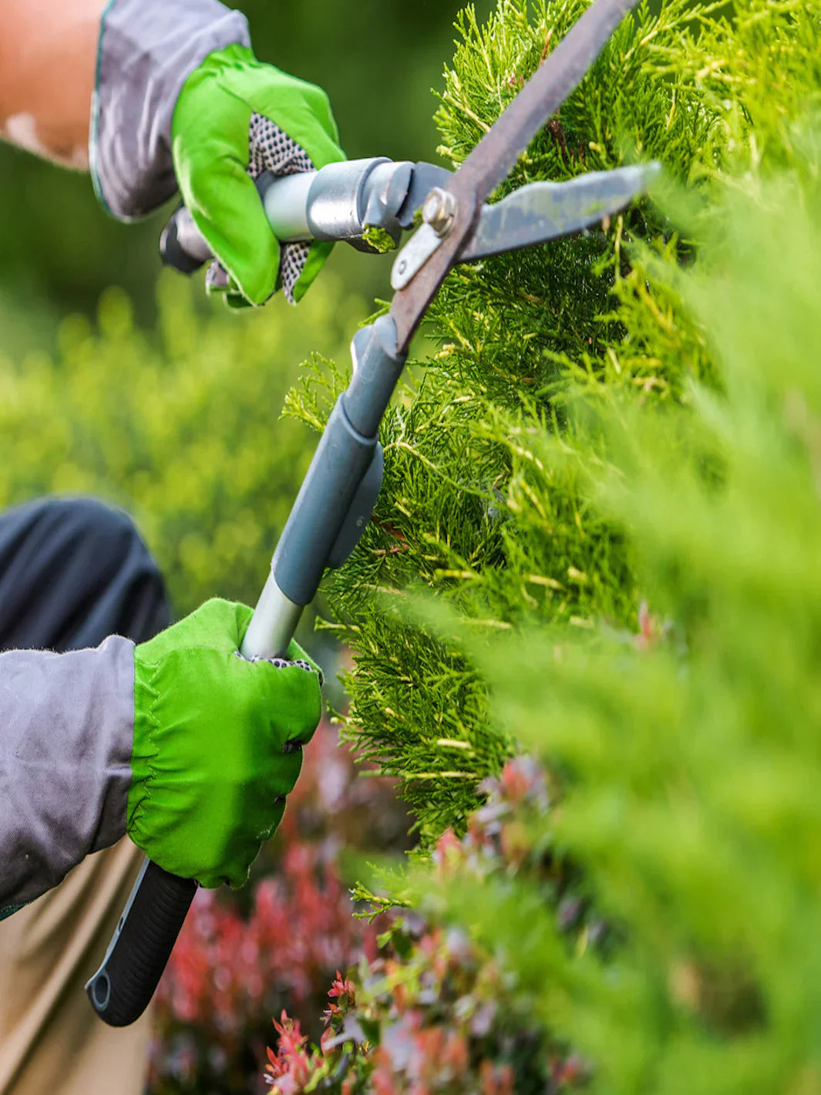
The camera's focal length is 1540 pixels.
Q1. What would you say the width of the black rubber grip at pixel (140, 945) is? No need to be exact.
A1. 3 cm

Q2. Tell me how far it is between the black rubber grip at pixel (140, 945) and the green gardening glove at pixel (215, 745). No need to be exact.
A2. 11 cm

